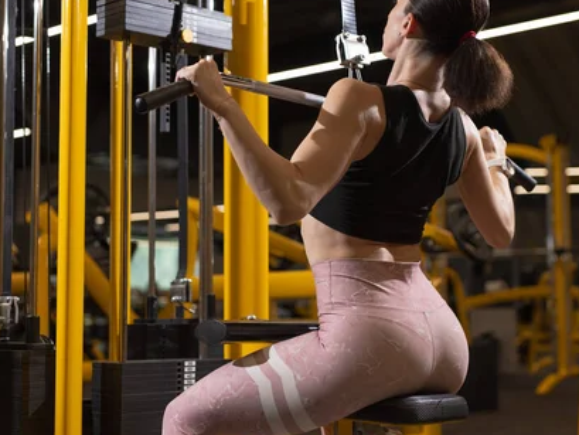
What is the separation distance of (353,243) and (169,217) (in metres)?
5.60

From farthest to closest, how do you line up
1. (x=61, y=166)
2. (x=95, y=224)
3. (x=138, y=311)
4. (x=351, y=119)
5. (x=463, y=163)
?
(x=138, y=311) > (x=95, y=224) > (x=61, y=166) > (x=463, y=163) > (x=351, y=119)

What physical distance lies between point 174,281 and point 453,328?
1.19 meters

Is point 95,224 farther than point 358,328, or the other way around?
point 95,224

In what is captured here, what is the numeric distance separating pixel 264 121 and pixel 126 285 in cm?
62

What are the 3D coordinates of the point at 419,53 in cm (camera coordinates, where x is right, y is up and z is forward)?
(25, 31, 181)

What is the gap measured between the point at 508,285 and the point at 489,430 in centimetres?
623

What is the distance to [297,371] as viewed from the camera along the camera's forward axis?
1.64 metres

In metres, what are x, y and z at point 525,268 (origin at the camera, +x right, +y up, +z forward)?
(2.77, -0.60, 11.34)

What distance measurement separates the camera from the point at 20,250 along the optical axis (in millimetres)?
8093

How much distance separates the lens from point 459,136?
73.0 inches

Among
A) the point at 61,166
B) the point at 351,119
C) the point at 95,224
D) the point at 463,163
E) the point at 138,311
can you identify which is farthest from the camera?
the point at 138,311

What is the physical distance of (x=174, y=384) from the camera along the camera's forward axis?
2440 mm

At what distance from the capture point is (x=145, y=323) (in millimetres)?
2556

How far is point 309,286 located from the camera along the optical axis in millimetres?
4008

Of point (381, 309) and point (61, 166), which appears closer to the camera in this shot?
point (381, 309)

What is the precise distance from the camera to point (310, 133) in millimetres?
1629

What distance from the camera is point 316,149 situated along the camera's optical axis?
1608 millimetres

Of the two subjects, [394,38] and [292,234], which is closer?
[394,38]

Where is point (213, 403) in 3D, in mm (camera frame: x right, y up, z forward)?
(-131, -317, 1657)

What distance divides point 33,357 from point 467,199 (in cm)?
121

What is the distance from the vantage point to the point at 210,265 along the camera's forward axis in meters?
2.63

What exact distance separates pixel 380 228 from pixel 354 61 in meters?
0.47
